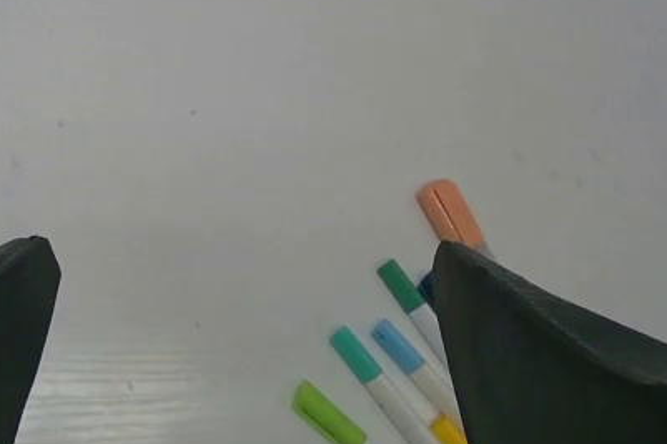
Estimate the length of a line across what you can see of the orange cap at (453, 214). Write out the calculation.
Real span ≈ 2.5 cm
Endpoints: (433, 226), (468, 207)
Apparent span = √((468 - 433)² + (226 - 207)²) = 40 px
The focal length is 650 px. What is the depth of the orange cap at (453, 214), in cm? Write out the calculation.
Depth = focal length · real span / apparent span = 650 · 2.5 / 40 = 40.6 cm
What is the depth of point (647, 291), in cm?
42.0
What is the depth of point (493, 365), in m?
0.111
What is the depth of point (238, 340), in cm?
33.7
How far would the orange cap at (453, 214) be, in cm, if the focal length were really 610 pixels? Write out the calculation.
Depth = focal length · real span / apparent span = 610 · 2.5 / 40 = 38.1 cm
